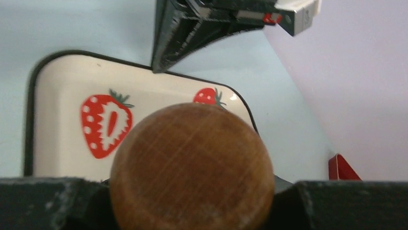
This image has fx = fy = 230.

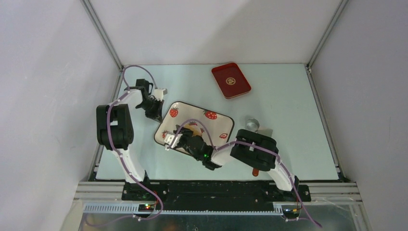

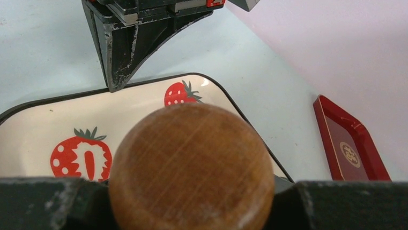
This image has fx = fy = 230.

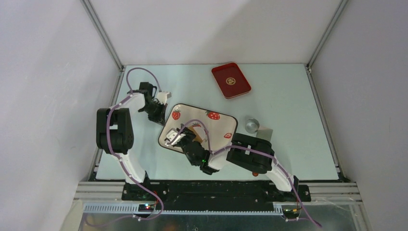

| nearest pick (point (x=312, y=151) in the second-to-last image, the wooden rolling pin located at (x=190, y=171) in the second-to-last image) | the wooden rolling pin located at (x=190, y=171) in the second-to-last image |
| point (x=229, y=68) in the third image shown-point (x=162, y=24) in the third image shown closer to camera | point (x=162, y=24) in the third image shown |
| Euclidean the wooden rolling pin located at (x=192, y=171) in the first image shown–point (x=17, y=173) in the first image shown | 0.145 m |
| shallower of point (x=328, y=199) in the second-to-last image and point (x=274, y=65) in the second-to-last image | point (x=328, y=199) in the second-to-last image |
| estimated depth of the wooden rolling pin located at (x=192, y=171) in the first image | 0.063 m |
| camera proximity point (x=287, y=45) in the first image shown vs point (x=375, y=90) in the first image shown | point (x=375, y=90) in the first image shown |
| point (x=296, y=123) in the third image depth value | 0.424 m |
